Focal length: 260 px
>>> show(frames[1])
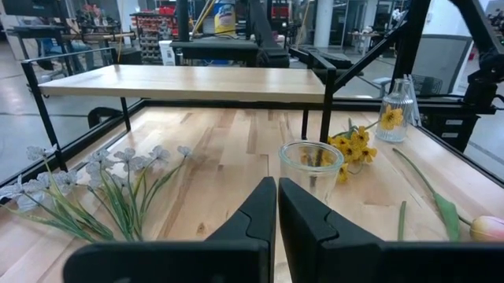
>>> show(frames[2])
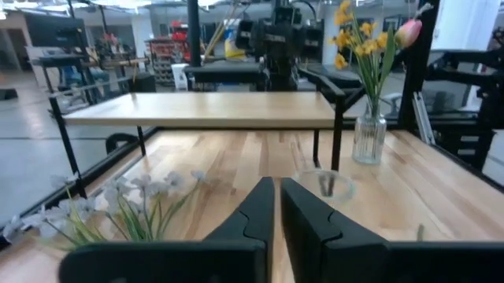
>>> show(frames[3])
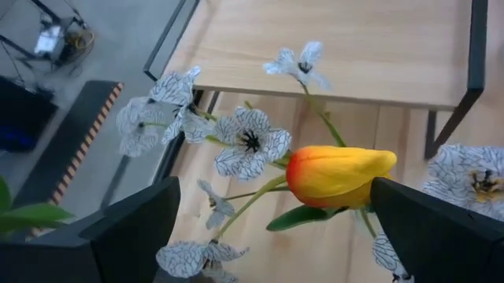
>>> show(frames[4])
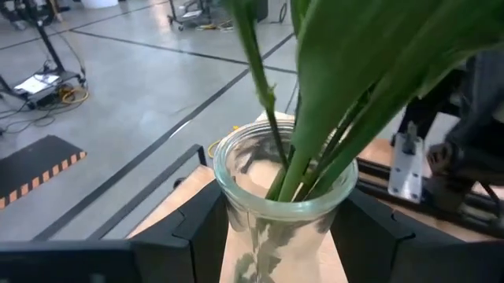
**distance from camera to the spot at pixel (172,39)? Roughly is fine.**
about 146 inches

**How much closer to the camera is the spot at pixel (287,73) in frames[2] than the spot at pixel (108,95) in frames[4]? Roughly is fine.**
74 inches

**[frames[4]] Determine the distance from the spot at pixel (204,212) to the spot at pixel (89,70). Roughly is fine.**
about 143 inches

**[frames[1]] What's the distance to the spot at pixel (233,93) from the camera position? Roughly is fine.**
about 17 inches

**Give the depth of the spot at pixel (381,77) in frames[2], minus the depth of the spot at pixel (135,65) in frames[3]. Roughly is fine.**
-67 inches

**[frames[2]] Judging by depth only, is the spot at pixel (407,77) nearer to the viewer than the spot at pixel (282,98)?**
no

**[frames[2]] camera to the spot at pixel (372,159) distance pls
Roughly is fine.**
about 21 inches

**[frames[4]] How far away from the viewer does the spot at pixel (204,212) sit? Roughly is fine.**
about 3 inches

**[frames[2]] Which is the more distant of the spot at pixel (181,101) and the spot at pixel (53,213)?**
the spot at pixel (181,101)

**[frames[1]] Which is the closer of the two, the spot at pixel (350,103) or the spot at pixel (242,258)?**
the spot at pixel (242,258)

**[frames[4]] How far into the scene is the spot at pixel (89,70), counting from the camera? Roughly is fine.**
about 118 inches

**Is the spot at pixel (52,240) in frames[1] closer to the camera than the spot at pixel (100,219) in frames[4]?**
yes

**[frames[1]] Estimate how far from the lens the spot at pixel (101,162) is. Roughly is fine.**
about 15 inches

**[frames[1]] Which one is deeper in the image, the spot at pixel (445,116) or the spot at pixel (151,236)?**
the spot at pixel (445,116)

